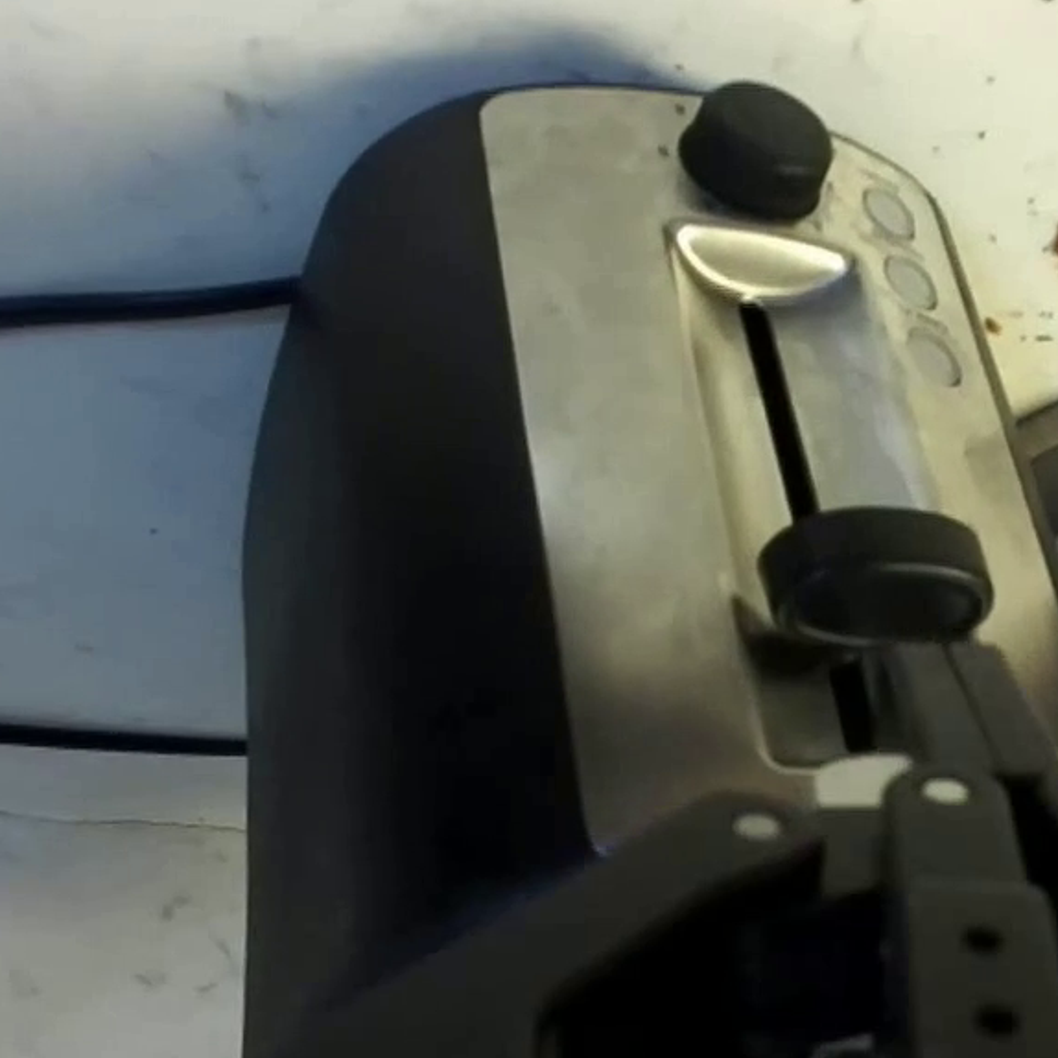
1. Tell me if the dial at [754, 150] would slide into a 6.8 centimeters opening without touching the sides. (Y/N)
Y.
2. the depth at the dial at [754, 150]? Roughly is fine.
About 25 centimeters.
